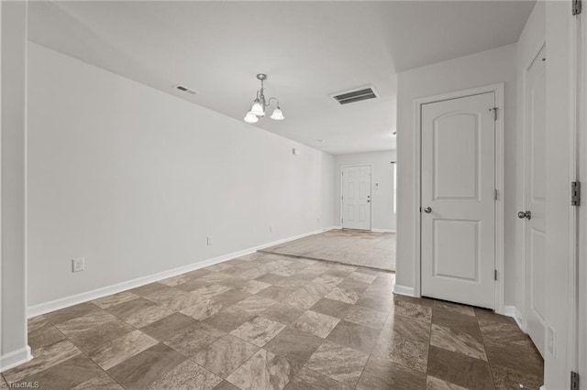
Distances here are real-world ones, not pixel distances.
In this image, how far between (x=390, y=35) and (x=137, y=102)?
2907 mm

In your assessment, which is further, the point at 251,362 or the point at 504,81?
the point at 504,81

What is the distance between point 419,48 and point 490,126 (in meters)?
1.00

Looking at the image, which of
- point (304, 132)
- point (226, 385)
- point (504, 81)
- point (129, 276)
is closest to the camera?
point (226, 385)

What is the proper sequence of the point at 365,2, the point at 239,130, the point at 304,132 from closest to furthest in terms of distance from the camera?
the point at 365,2 → the point at 239,130 → the point at 304,132

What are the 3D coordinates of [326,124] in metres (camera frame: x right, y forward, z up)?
(0.63, 4.86, 1.37)

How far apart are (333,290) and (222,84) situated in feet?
9.33

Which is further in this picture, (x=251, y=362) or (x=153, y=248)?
(x=153, y=248)

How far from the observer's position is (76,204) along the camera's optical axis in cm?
255

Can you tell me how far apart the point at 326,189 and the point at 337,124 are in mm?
3264

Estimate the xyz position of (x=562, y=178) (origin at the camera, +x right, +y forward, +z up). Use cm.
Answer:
(128, 119, 8)

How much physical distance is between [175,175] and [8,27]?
6.84ft

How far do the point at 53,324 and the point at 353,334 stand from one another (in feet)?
8.20

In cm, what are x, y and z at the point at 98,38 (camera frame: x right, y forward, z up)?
(-174, 225, 140)

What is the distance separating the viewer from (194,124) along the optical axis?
3775mm

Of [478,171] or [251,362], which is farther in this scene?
[478,171]

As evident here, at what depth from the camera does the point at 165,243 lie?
338 cm

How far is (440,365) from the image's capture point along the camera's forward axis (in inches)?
62.9

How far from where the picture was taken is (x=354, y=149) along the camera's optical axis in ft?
24.3

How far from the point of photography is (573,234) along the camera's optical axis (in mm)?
1105

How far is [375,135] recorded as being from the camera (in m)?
5.75

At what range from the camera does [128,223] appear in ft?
9.84

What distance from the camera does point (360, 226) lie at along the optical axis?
7.98 meters
